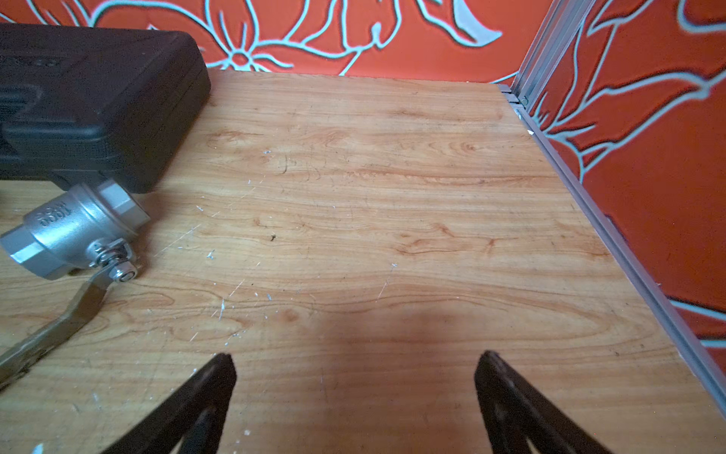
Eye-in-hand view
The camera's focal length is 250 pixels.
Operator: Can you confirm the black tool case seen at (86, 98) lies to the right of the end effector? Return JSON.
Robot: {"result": false}
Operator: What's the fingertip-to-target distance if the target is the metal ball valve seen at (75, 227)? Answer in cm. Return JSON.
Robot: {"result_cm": 19.6}
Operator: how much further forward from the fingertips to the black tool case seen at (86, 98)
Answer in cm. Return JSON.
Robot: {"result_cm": 15.0}
